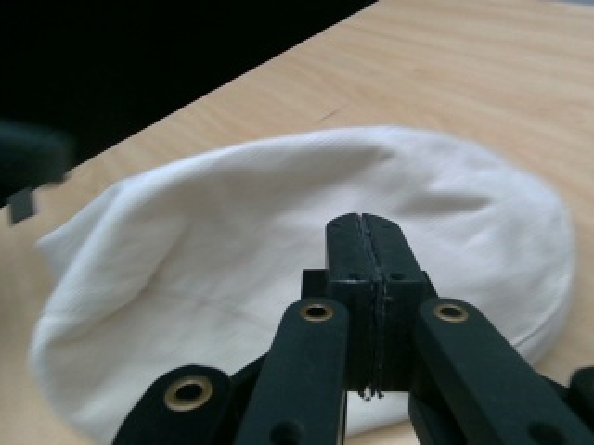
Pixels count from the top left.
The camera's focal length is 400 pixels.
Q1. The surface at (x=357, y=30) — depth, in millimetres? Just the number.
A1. 462

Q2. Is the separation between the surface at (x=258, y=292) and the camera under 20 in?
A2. yes

